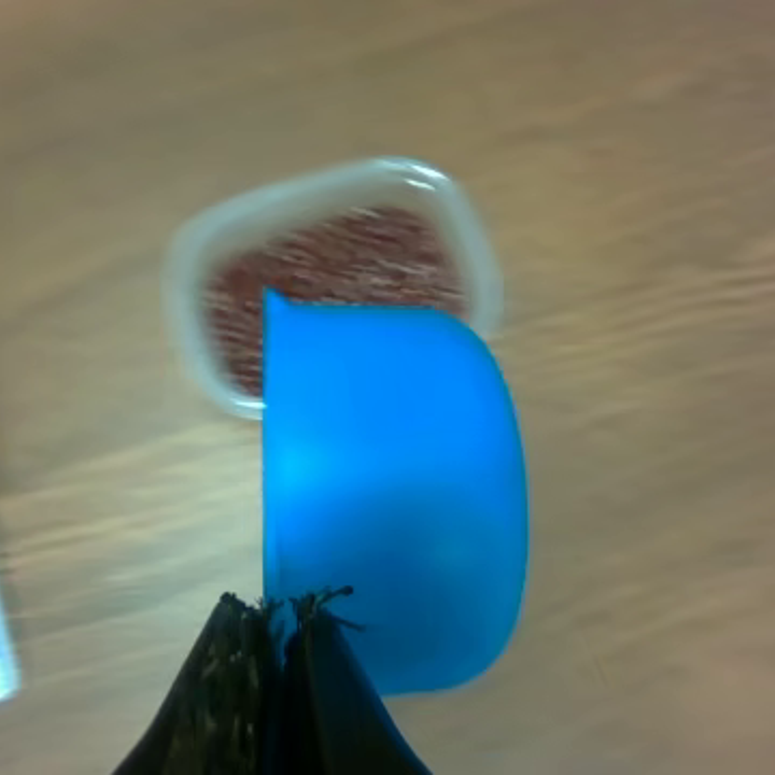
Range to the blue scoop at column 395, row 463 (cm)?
11 centimetres.
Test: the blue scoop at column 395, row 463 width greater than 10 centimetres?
No.
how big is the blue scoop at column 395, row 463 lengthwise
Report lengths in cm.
7 centimetres.
